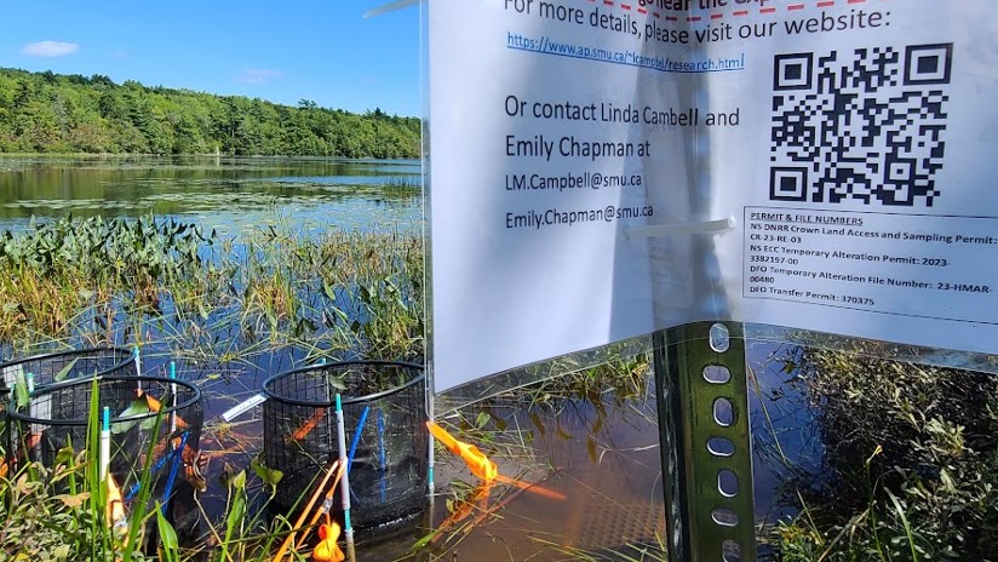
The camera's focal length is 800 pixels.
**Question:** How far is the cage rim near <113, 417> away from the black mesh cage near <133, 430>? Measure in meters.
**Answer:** The distance separating the cage rim near <113, 417> and the black mesh cage near <133, 430> is roughly 0.145m.

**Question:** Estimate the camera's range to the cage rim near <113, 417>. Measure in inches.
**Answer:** The cage rim near <113, 417> has a depth from the camera of 82.5in.

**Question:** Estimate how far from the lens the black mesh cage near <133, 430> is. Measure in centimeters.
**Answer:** Along the camera's viewing axis, the black mesh cage near <133, 430> is 199.1cm out.

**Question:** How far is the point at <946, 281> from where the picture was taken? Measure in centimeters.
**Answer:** The z-distance from the camera to the point at <946, 281> is 89.4cm.

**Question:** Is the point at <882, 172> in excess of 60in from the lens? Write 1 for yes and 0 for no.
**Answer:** 0

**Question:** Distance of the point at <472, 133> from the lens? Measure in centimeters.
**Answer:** The point at <472, 133> lies at roughly 84.5cm from the camera.

